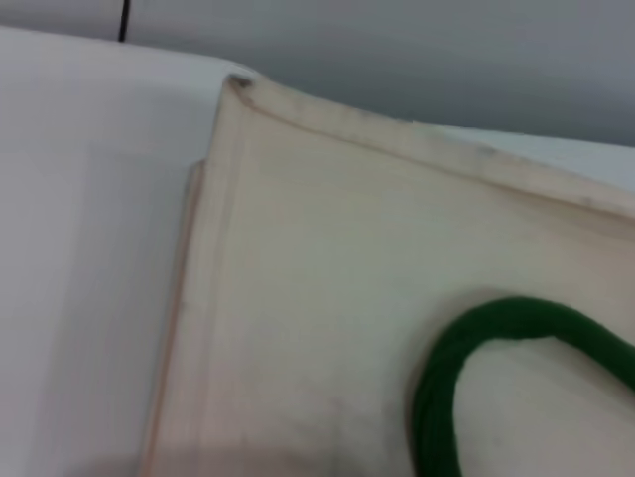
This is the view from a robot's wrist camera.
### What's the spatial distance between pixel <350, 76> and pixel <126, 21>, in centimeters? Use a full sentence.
Measured point to point, pixel <350, 76> and pixel <126, 21> are 14.0 cm apart.

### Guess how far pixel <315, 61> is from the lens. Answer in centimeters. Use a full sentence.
The distance from the camera to pixel <315, 61> is 38.3 cm.

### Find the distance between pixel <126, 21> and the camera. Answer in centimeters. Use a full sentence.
From the viewpoint of this photo, pixel <126, 21> is 34.7 cm away.

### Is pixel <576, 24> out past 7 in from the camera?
yep

